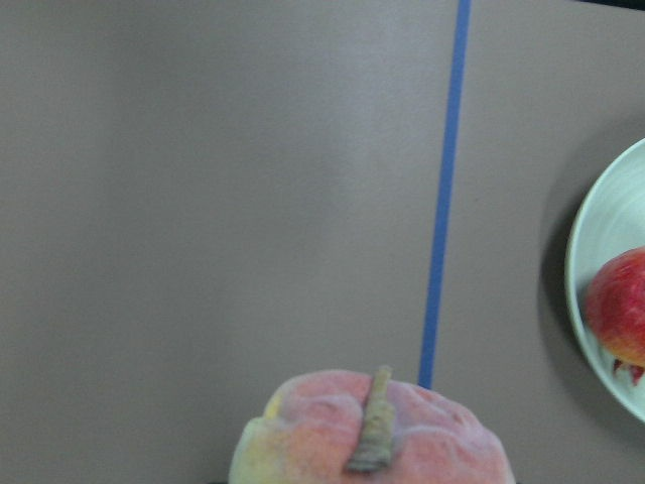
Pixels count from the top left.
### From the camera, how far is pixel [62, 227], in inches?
about 12.8 inches

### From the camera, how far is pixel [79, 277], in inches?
about 12.7 inches

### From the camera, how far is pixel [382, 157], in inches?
about 13.9 inches

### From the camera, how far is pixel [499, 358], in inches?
about 13.5 inches

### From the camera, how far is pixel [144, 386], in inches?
about 12.5 inches

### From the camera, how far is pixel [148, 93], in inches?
about 13.5 inches

